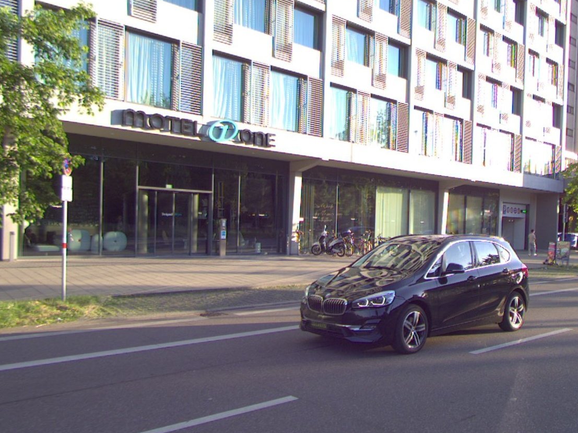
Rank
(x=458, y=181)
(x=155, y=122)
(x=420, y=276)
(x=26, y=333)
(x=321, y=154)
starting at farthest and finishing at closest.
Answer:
(x=458, y=181) > (x=321, y=154) > (x=155, y=122) > (x=26, y=333) > (x=420, y=276)

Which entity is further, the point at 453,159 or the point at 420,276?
the point at 453,159

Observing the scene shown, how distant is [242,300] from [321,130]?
12275 millimetres

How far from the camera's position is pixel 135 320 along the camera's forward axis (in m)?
9.28

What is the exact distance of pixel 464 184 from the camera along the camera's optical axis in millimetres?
32716

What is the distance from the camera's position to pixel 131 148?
1955 centimetres

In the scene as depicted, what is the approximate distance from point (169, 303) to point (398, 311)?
5.83 metres

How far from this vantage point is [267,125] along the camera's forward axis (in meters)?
20.5

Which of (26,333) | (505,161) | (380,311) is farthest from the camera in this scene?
(505,161)

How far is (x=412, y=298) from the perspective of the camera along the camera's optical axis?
6.60 m

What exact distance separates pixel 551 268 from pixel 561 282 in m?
6.22

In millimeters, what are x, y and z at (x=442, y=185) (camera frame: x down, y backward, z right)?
(-1764, -30907, 9279)

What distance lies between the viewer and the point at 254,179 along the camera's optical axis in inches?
2467

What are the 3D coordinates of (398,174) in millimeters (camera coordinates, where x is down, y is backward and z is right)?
(-2266, -28755, 6110)

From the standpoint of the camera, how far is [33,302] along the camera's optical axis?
9768mm

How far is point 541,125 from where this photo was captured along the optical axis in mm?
34346

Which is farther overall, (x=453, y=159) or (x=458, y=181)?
(x=458, y=181)

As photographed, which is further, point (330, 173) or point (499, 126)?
point (499, 126)

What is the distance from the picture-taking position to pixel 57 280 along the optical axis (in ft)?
41.9

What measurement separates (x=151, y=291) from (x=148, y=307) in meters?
1.62

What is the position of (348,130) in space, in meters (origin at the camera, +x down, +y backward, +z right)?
(-3.87, -24.12, 2.77)

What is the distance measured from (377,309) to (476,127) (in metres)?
25.5

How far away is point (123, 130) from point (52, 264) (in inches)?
190
